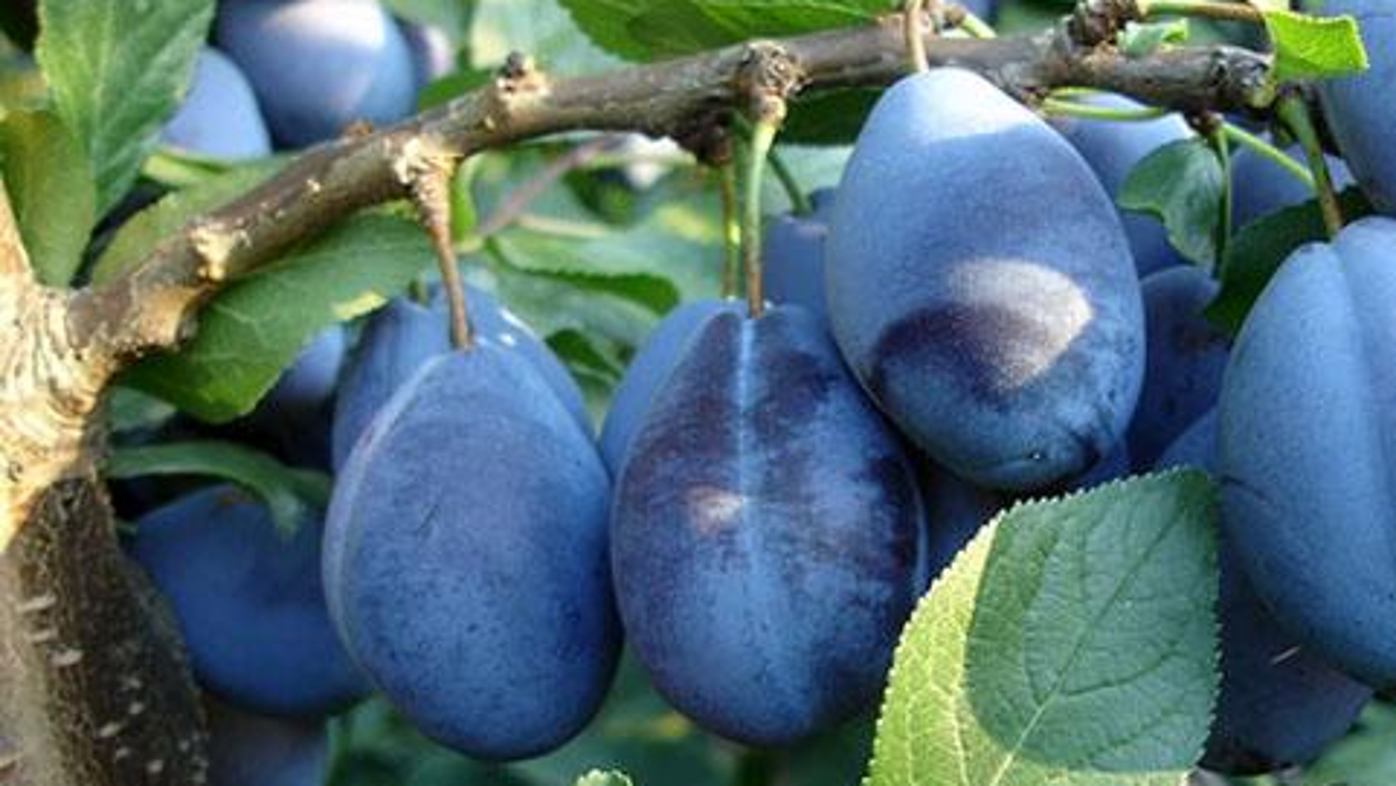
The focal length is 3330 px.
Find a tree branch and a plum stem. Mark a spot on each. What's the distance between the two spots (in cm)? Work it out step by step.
Tree branch: pixel (619, 108), depth ≈ 36.9 cm
Plum stem: pixel (753, 207), depth ≈ 36.7 cm
Difference in the image plane ≈ 1.8 cm
Depth difference = 36.9 − 36.7 = 0.2 cm
Total distance = √(difference in the image plane² + depth difference²) = √(1.8² + 0.2²) = 1.8 cm
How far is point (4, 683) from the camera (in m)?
0.37
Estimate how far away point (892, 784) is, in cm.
33.6
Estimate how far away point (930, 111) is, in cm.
35.1
